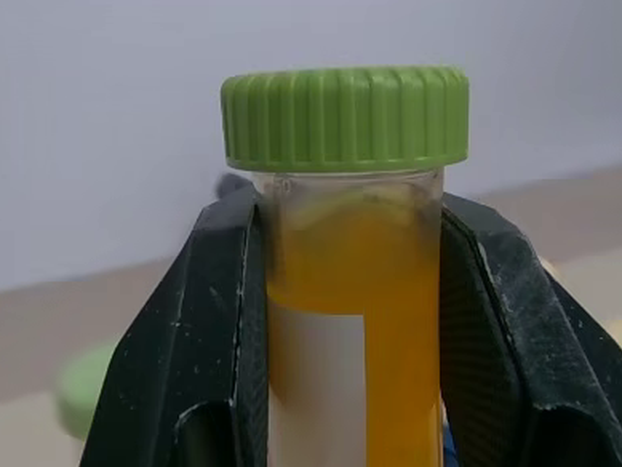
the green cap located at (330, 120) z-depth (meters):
0.07
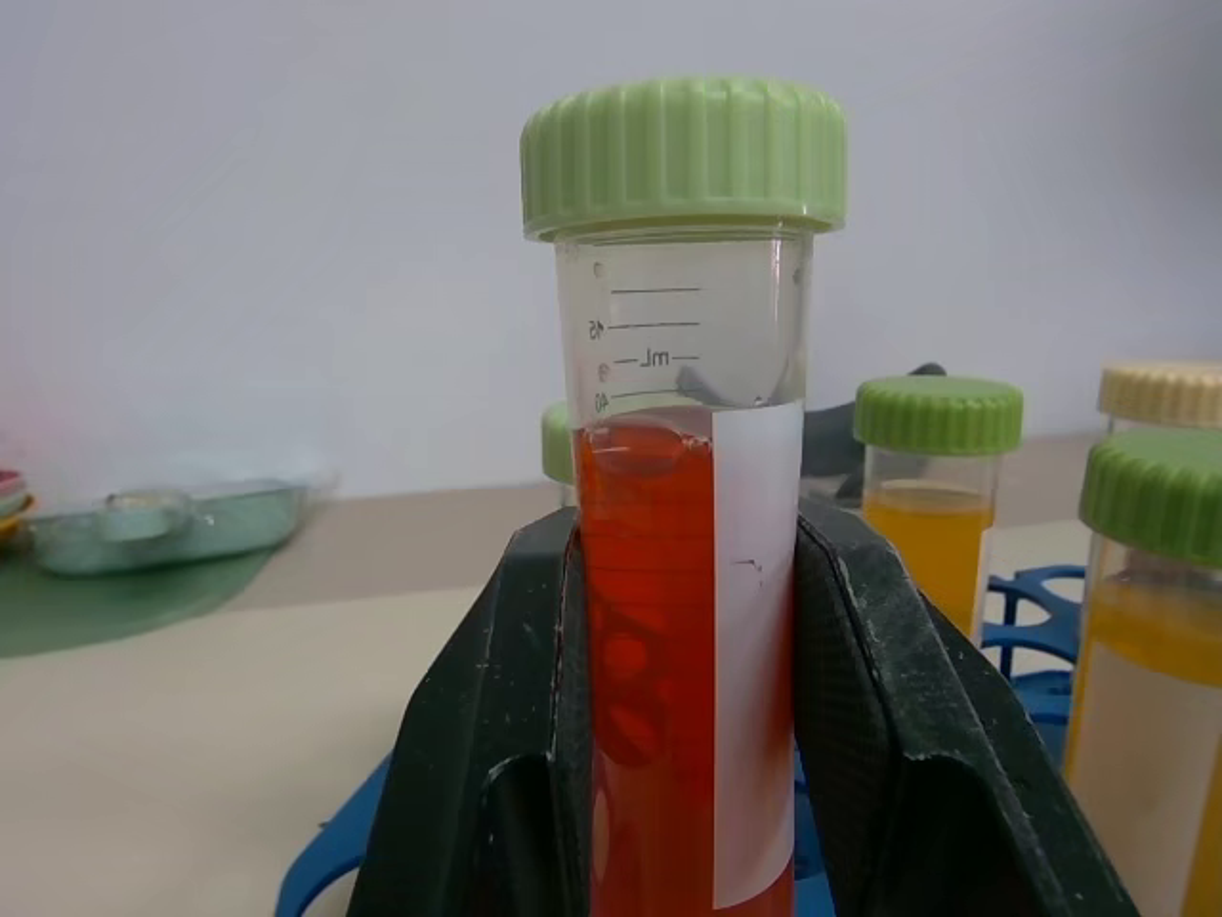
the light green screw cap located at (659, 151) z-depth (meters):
0.07
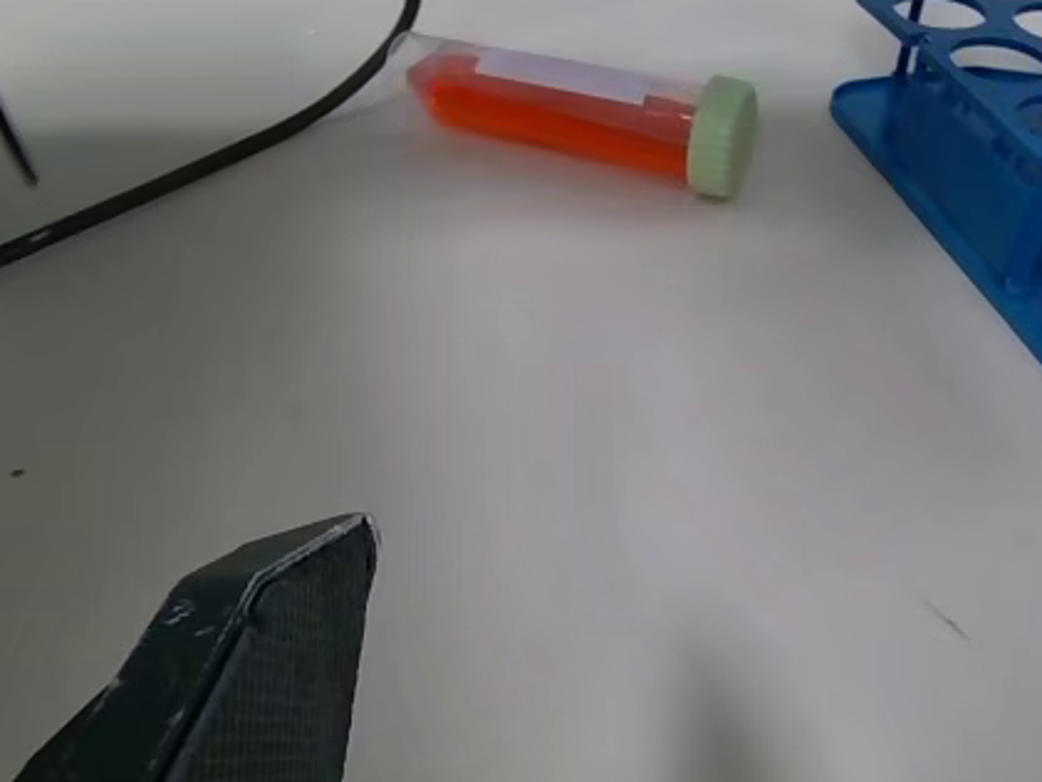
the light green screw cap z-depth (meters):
0.28
